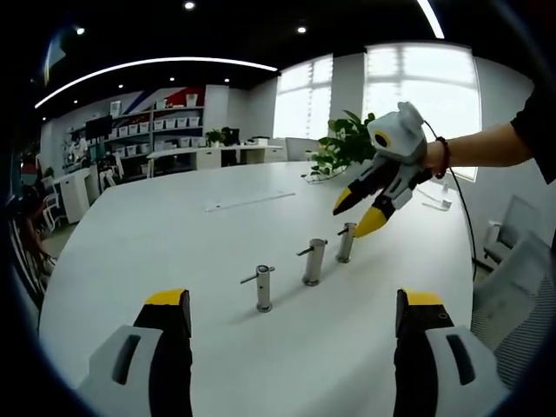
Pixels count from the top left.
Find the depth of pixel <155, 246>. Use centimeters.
Looks like 27.9 centimeters.
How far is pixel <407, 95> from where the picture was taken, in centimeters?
Looks like 178.2 centimeters.
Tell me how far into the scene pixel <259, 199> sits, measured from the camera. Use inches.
The camera is 21.5 inches from pixel <259, 199>.
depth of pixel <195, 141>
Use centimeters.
Pixel <195, 141> sits about 435.0 centimeters away.
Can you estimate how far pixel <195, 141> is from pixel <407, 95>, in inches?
Around 195.6 inches.
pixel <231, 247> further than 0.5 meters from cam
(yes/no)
no
